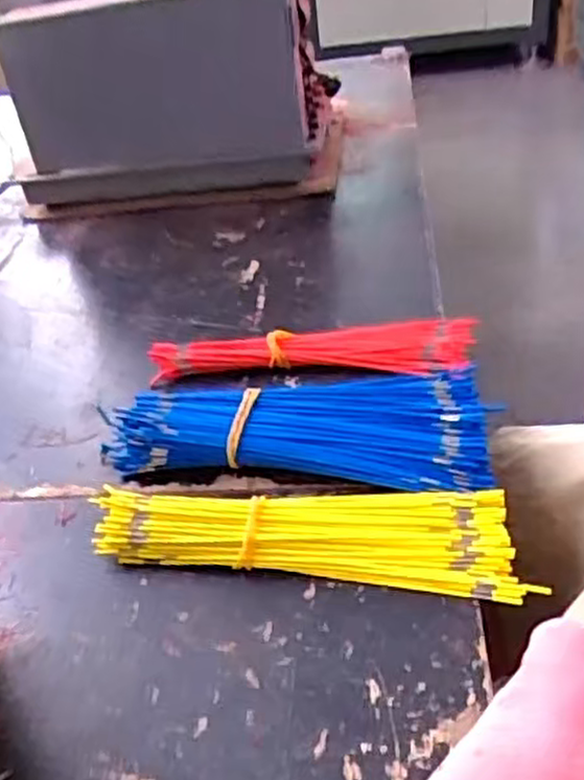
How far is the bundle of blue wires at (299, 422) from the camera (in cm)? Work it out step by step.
Endpoints: (101, 455), (486, 429)
Physical size ≈ 25.5 cm
Size in pixels = √((486 - 101)² + (455 - 429)²) = 386 px
Focal length ≈ 800 px
Distance from the camera = focal length · physical size / size in pixels = 800 · 25.5 / 386 = 52.8 cm
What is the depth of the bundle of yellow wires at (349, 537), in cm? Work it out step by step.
Endpoints: (92, 543), (514, 546)
Physical size ≈ 24.8 cm
Size in pixels = √((514 - 92)² + (546 - 543)²) = 422 px
Distance from the camera = focal length · physical size / size in pixels = 800 · 24.8 / 422 = 47.0 cm
